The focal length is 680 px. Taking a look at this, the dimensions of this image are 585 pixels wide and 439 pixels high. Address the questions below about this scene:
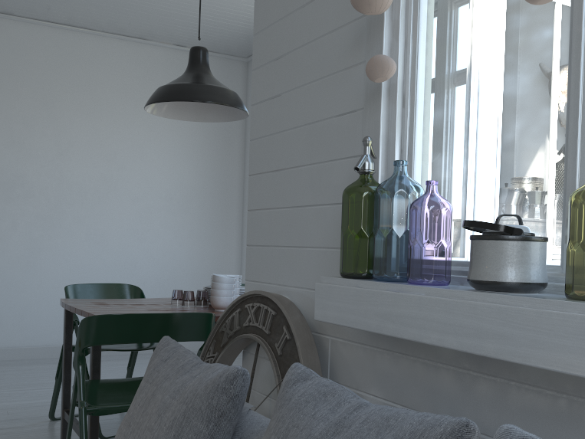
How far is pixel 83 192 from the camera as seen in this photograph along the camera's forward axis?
25.3 feet

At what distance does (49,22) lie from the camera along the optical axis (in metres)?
7.55

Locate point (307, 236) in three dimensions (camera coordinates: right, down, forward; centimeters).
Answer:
(5, 6, 243)

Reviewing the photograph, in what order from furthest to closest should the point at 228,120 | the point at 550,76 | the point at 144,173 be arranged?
1. the point at 144,173
2. the point at 228,120
3. the point at 550,76

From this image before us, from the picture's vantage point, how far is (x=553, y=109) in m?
1.59

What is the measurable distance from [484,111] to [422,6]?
0.45 metres

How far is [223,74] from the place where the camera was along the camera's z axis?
8.55 m

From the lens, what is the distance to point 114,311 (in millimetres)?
3722

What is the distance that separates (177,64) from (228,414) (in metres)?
7.07

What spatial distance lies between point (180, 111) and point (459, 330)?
342 centimetres

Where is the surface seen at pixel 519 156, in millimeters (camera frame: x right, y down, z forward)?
(558, -154, 1674)

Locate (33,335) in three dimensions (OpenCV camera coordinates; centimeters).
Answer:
(-283, 126, 740)

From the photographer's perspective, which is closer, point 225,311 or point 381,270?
point 225,311

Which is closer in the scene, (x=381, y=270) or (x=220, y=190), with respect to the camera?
(x=381, y=270)

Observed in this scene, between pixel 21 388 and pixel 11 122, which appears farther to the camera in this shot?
pixel 11 122

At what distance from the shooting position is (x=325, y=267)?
91.2 inches

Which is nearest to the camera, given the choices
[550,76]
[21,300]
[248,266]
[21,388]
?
[550,76]

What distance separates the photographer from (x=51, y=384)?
19.9 ft

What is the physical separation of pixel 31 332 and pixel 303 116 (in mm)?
5895

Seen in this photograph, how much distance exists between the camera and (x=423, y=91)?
79.4 inches

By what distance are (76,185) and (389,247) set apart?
369 centimetres

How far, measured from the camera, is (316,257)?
7.79 feet

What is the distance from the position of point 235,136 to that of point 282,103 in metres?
6.02
